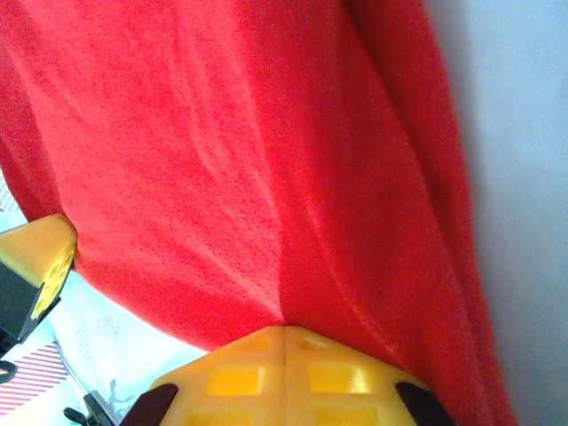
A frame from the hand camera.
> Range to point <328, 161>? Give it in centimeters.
7.3 cm.
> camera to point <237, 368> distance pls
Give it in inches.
2.8 in.
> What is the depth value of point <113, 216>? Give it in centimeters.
15.7 cm.
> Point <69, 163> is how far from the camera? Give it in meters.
0.170 m.
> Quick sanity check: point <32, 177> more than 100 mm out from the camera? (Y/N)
Y.
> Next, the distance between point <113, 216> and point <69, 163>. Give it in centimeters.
4.0 cm.
